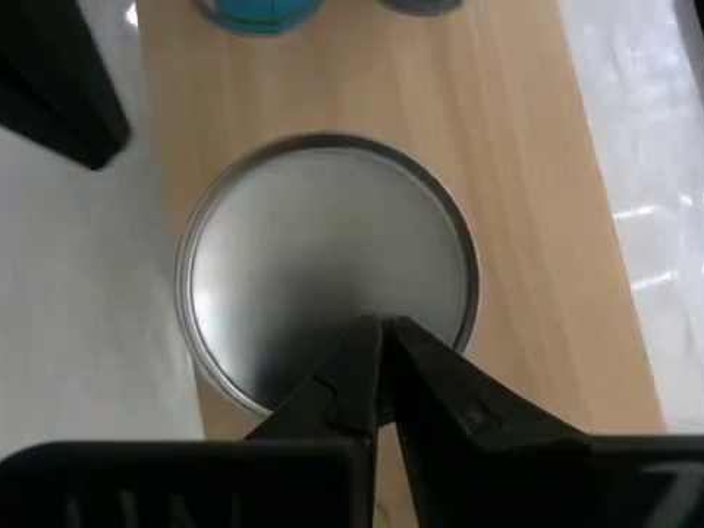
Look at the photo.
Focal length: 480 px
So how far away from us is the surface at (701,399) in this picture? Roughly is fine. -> 0.26m, roughly.
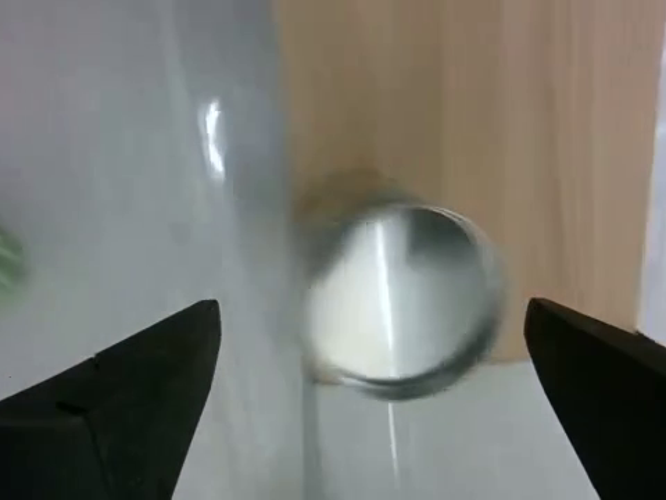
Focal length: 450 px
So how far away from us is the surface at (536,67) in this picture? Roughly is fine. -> 0.23m, roughly.
